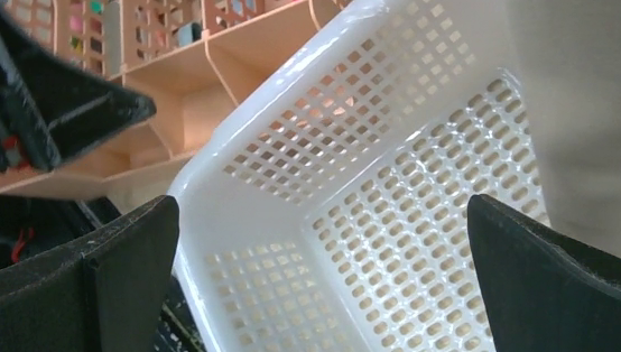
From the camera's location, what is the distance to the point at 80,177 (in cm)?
43.9

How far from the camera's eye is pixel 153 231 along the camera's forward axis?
128 mm

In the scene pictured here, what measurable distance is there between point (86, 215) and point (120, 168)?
84mm

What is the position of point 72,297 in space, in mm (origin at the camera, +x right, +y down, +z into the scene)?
(-43, 22, 89)

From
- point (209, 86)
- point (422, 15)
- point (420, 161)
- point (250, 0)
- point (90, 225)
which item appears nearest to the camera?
point (422, 15)

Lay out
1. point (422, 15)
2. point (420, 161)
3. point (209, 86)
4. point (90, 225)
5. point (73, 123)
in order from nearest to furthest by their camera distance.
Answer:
point (422, 15) → point (73, 123) → point (420, 161) → point (209, 86) → point (90, 225)

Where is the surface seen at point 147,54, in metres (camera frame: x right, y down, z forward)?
(-0.140, -0.105, 0.418)

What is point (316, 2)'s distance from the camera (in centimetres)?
30.3

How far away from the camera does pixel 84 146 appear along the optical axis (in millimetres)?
292

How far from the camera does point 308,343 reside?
1.022ft

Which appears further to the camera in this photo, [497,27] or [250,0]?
[250,0]

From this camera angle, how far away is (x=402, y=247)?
332mm

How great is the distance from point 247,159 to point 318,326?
12.1cm

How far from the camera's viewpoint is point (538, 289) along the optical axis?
99 mm

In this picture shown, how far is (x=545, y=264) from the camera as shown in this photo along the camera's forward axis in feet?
0.313

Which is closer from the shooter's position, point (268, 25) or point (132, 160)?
point (268, 25)

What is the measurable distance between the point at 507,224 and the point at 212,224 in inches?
8.88

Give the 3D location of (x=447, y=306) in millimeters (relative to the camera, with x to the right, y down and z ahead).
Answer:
(89, 84, 316)

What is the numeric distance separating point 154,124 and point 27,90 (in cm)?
15.4

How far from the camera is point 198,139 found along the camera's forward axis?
0.430m

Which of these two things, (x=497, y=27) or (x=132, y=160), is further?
(x=132, y=160)

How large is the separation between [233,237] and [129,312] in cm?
20.9

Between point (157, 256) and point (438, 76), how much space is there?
22.6 centimetres
